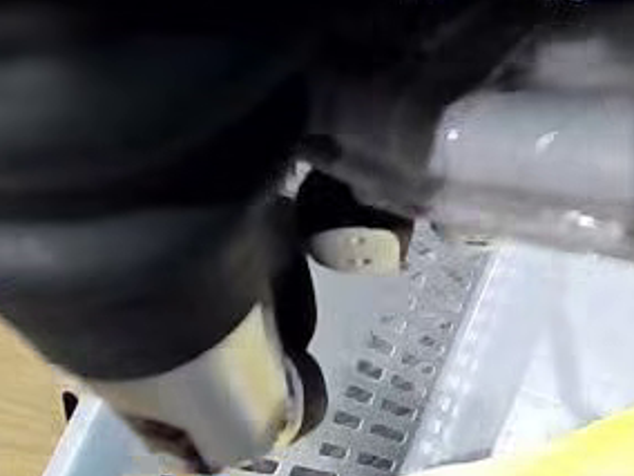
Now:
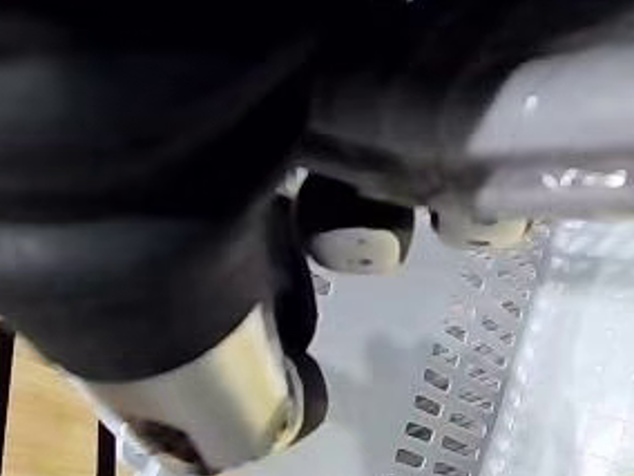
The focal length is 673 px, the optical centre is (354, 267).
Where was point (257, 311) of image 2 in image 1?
on the gripper
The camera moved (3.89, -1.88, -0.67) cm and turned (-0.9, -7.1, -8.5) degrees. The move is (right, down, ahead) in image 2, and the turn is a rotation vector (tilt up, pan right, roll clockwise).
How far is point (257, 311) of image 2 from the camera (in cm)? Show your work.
Same point in image 1: it moves with the camera, so can't triangulate
Estimated depth ~ 8.0 cm
